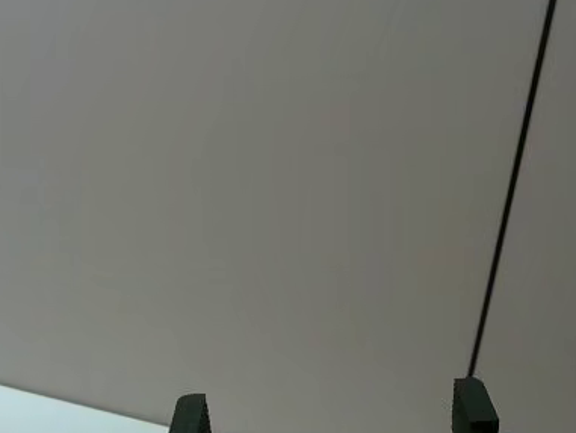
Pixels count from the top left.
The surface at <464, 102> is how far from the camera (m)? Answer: 0.344 metres.
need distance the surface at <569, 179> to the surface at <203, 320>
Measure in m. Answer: 0.270 metres.
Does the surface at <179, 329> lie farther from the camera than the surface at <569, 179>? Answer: Yes.
